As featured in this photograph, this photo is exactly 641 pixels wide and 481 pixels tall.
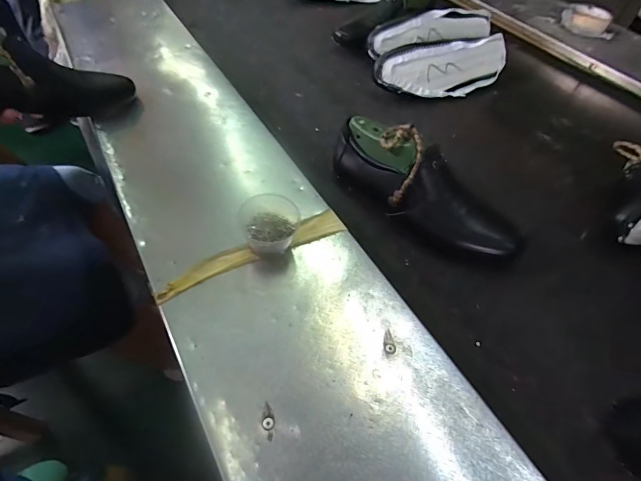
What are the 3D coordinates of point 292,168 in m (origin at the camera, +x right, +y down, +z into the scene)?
(-0.040, -0.098, 0.500)

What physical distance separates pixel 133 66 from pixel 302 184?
1.444 feet

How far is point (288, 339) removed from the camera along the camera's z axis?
0.35 m

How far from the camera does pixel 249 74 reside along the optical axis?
2.399 feet

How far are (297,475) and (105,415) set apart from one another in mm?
924

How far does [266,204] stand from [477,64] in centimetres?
57.3

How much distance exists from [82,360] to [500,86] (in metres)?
1.23

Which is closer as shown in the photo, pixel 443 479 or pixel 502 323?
pixel 443 479

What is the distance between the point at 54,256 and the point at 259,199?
0.47 metres

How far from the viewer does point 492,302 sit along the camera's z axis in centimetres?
43.8

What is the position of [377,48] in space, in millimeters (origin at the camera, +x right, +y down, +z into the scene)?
(117, -394, 756)

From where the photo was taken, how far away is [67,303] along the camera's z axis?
578 mm

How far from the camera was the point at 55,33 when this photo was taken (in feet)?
2.35

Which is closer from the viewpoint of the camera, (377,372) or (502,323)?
(377,372)

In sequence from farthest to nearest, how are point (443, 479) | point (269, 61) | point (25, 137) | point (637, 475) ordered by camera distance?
point (25, 137) → point (269, 61) → point (637, 475) → point (443, 479)

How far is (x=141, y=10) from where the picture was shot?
818 mm

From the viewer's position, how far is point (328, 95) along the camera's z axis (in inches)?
27.52

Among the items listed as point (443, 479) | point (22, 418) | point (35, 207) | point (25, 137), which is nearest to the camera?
point (443, 479)

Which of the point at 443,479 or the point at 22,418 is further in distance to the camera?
the point at 22,418

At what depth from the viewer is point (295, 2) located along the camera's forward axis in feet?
3.15

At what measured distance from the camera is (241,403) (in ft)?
1.04

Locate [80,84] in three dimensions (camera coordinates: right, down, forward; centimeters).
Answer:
(-34.3, -22.3, 51.2)

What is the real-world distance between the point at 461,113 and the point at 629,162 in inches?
10.75
